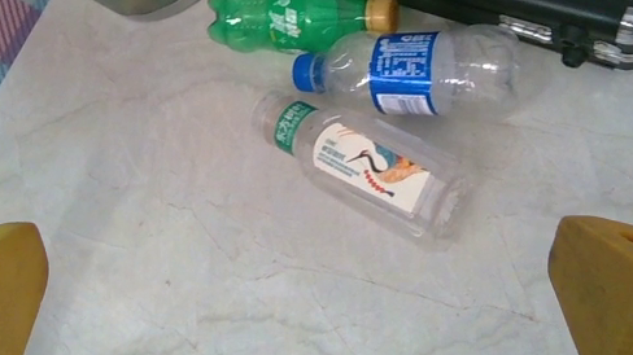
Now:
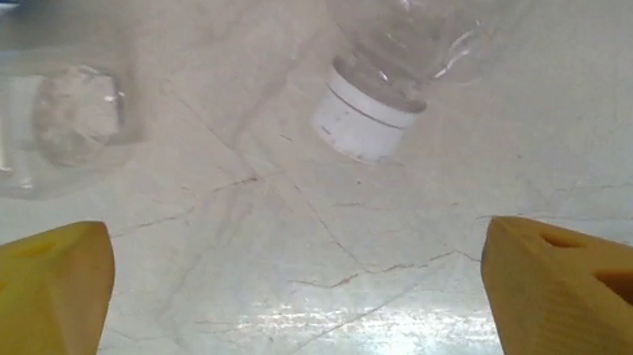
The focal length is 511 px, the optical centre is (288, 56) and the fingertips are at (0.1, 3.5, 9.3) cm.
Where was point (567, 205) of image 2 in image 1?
out of view
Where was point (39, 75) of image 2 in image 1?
[455, 173]
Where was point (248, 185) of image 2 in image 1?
[523, 319]
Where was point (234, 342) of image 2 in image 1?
out of view
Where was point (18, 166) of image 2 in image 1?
[420, 218]
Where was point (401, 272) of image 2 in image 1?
out of view
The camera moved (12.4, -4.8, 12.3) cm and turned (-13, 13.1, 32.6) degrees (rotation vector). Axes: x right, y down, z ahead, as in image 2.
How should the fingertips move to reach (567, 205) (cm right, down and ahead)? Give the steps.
Same point in image 1: out of view, so can't triangulate
Depth by eye ≈ 17.0 cm
Right of the camera = (x − centre x) × depth ÷ focal length = (567 − 288) × 17.0 ÷ 511 = 9.3 cm
Down from the camera = (y − centre y) × depth ÷ focal length = (205 − 56) × 17.0 ÷ 511 = 5.0 cm
From the fingertips = (right, down, depth) − fingertips = (9.3, 5.0, 17.0) − (0.1, 3.5, 9.3) = (9.2, 1.5, 7.7) cm
Between the fingers? no
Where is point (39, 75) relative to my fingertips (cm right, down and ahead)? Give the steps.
Same point in image 1: (455, 173)
Lens distortion: small
Without the rotation = (455, 173) rotated by (13, -13.1, -32.6) degrees = (340, -12)
Parallax in x = 340 − 39 = 301 px
Pixels from centre = 340 − 288 = 52 px
Depth = (focal length × move right − pixels from centre × move ahead) ÷ parallax = (511 × 12.4 − 52 × 12.3) ÷ 301 = (6336.4 − 639.6) ÷ 301 = 5696.8 ÷ 301 = 18.9 cm
Right of the camera = (x − centre x) × depth ÷ focal length = (39 − 288) × 18.9 ÷ 511 = -9.2 cm
Down from the camera = (y − centre y) × depth ÷ focal length = (75 − 56) × 18.9 ÷ 511 = 0.7 cm
From the fingertips = (right, down, depth) − fingertips = (-9.2, 0.7, 18.9) − (0.1, 3.5, 9.3) = (-9.3, -2.8, 9.6) cm
Between the fingers? no
